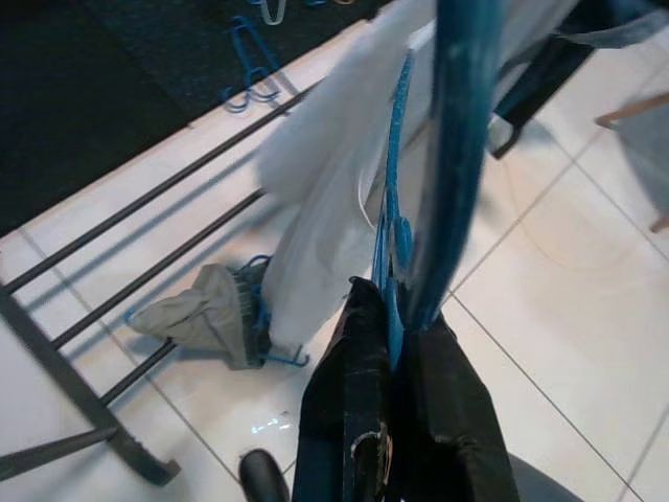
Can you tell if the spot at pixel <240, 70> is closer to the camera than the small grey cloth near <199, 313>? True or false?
false

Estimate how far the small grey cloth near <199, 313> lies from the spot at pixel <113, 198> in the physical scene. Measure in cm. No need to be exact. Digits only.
33

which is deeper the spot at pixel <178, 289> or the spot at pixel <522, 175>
spot at pixel <522, 175>

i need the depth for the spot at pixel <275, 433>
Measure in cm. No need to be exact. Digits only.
78

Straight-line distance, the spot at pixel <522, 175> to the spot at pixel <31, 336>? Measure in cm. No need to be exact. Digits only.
113

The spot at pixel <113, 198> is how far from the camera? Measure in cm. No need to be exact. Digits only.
82

